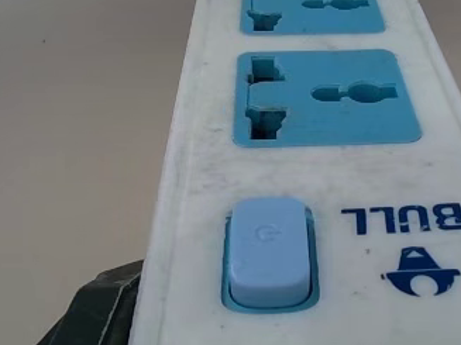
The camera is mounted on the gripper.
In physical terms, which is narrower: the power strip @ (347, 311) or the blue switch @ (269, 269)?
the blue switch
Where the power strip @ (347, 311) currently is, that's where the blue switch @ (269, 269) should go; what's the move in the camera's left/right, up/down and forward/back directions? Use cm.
right 1.0 cm, down 0.5 cm, back 0.0 cm
